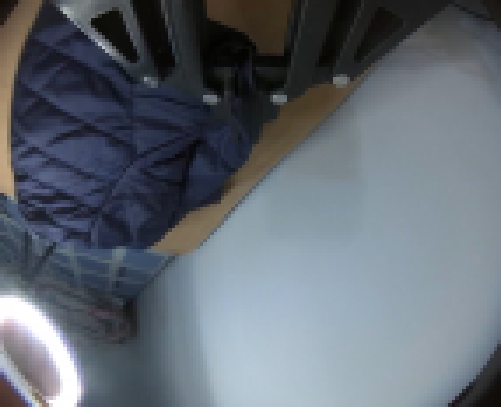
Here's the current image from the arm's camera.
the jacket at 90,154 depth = 0.181 m
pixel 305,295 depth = 0.308 m
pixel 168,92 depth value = 0.158 m
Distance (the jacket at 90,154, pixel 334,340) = 0.438 m
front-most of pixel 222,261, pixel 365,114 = Pixel 365,114
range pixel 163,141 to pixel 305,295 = 0.321 m
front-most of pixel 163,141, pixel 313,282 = Pixel 163,141
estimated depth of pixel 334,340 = 0.235 m
